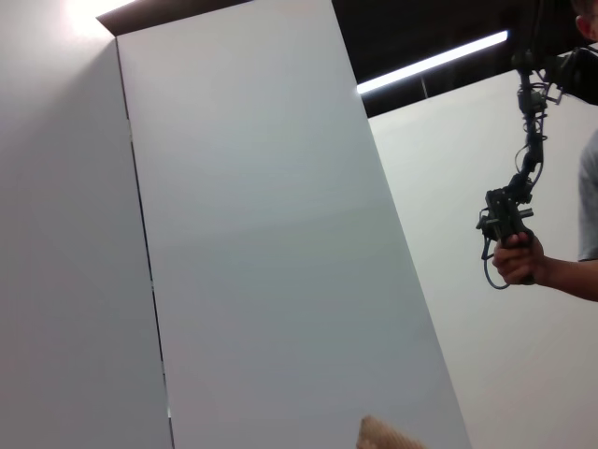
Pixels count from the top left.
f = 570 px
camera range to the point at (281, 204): 36.9 inches.
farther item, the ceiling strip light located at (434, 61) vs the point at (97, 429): The ceiling strip light located at (434, 61).
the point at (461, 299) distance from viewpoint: 111.4 inches.
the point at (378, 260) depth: 34.7 inches.
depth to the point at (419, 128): 128.9 inches.
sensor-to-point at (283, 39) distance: 40.2 inches.
